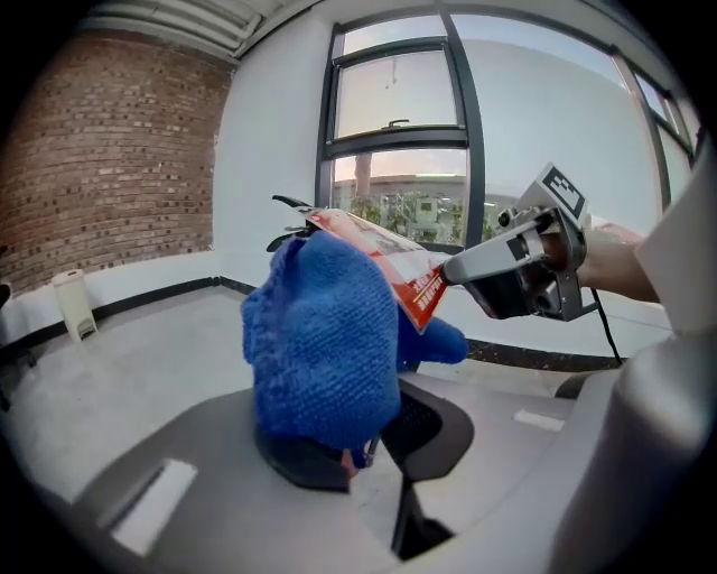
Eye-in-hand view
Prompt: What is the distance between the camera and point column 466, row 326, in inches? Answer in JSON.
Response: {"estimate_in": 23.5}

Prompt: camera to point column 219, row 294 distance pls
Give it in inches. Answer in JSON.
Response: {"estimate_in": 46.5}

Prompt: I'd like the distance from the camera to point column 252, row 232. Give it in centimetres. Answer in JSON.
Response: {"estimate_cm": 103.4}

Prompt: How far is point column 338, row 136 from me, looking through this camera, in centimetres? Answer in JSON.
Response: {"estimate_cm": 93.2}

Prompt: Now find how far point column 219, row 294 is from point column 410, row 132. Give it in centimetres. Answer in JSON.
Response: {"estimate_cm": 177.5}

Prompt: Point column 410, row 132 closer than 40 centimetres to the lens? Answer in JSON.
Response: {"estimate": false}

